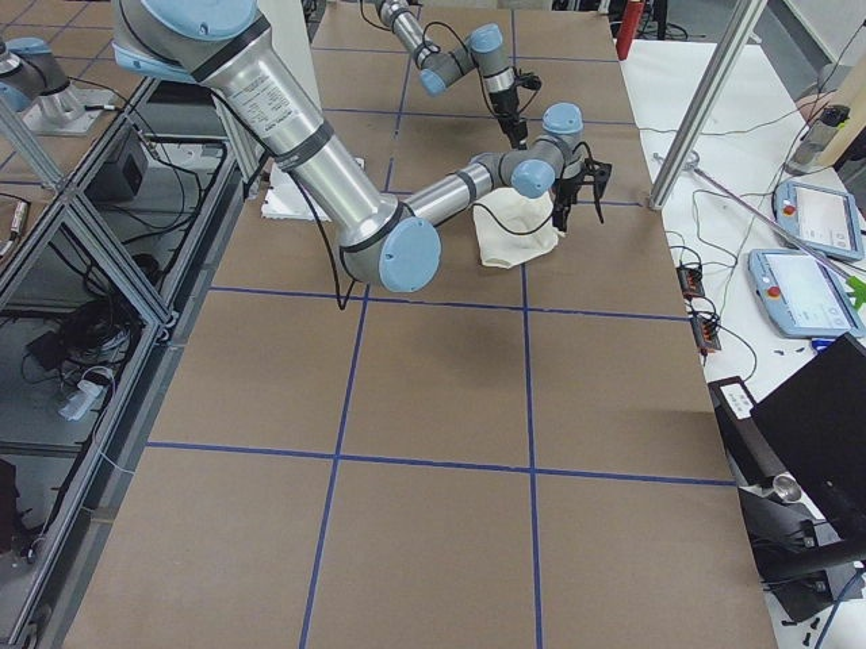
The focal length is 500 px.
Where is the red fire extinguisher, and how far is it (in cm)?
(625, 39), 206.2 cm
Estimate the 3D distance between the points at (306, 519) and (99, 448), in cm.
126.0
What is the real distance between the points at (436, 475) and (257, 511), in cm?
35.1
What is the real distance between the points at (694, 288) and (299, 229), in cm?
109.6
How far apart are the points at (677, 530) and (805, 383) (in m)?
0.352
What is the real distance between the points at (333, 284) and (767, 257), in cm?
123.3
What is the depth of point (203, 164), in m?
2.670
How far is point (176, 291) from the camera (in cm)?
221.4
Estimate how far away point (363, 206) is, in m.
0.730
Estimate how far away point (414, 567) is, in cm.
90.7
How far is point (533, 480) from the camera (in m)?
0.996
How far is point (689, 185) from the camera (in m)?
1.656
